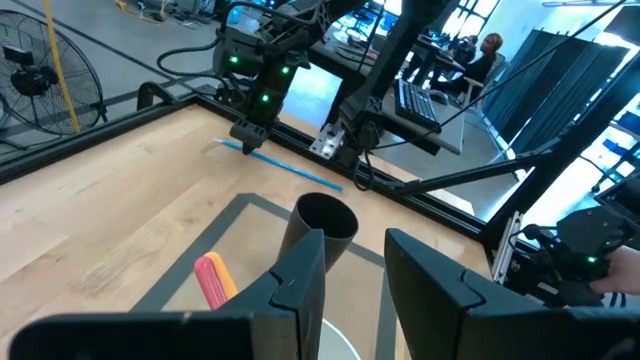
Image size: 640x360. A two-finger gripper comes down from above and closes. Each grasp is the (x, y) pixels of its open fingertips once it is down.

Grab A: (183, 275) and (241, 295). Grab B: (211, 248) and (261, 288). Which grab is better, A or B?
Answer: A

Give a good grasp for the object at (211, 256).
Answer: [[189, 269], [232, 309]]

